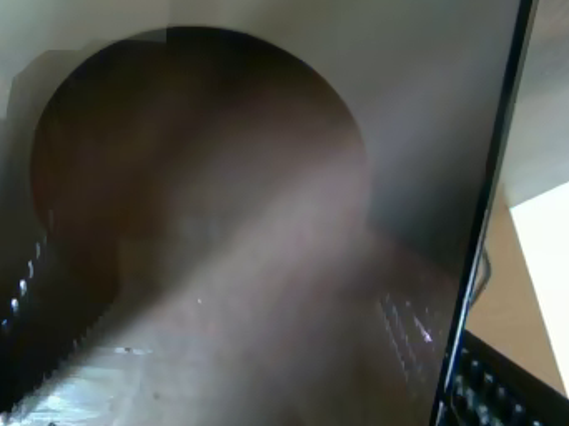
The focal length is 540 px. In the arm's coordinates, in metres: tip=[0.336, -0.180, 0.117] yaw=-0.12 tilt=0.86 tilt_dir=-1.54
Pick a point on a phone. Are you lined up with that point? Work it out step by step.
Phone: at (220, 198)
Where the gripper would land if it went straight down: (217, 355)
Gap right in the picture ≈ 0.005 m
Gap up in the picture ≈ 0.027 m
Picture right, in the arm's axes = (cos(yaw), sin(yaw)) = (cos(-0.12), sin(-0.12)) = (0.993, -0.120)
Picture up, in the arm's axes = (-sin(yaw), cos(yaw)) = (0.120, 0.993)
Move = gap right × picture right + gap up × picture up = 0.005 × (0.993, -0.120) + 0.027 × (0.120, 0.993) = (0.008, 0.026) m
Target = tip + move = (0.336, -0.180) + (0.008, 0.026) = (0.344, -0.154) m
Length of the move = √(0.008² + 0.026²) = 0.027 m
Lined up (within 0.02 m)? 0.027 ≥ 0.02, so no
